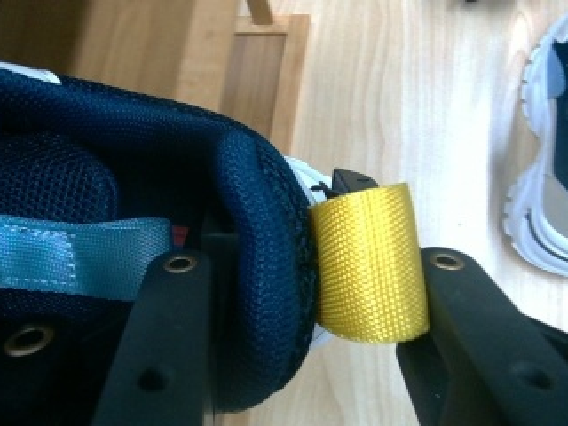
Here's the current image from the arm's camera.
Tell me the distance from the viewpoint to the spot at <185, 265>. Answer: about 0.081 metres
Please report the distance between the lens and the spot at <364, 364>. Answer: about 0.320 metres
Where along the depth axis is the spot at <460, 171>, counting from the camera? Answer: about 0.339 metres
